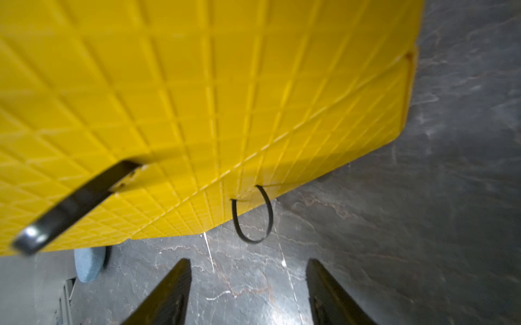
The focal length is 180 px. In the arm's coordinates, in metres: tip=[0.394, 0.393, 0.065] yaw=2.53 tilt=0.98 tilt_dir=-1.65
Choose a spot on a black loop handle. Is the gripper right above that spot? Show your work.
Black loop handle: pixel (251, 216)
Going straight down, the gripper lands at: (293, 257)
Offset right in the picture ~ -0.037 m
Offset up in the picture ~ 0.028 m
Picture right, in the arm's axes = (cos(yaw), sin(yaw)) = (cos(2.53), sin(2.53)) = (-0.819, 0.574)
Picture up, in the arm's axes = (-sin(yaw), cos(yaw)) = (-0.574, -0.819)
Move = offset right * picture right + offset up * picture up = -0.037 * (-0.819, 0.574) + 0.028 * (-0.574, -0.819) = (0.014, -0.044) m
New position = tip + move = (0.394, 0.393) + (0.014, -0.044) = (0.408, 0.349) m
Length of the move = sqrt(0.014**2 + (-0.044)**2) = 0.046 m
Lined up (within 0.02 m)? 0.046 >= 0.02, so no
